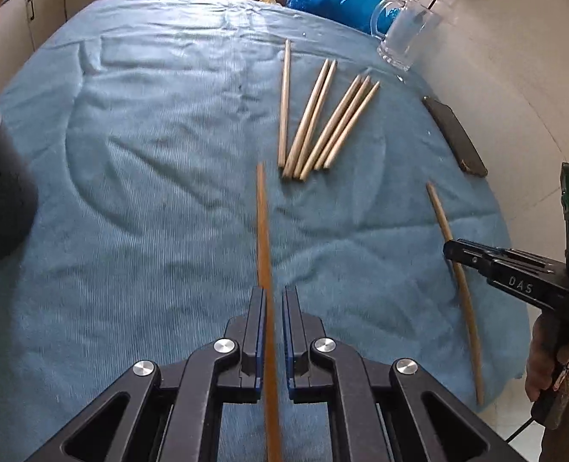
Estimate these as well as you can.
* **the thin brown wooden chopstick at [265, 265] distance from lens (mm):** 164
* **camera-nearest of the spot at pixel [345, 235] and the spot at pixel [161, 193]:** spot at pixel [161, 193]
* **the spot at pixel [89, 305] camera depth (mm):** 115
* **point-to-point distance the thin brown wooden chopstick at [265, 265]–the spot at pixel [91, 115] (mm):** 195
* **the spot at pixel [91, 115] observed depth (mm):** 164
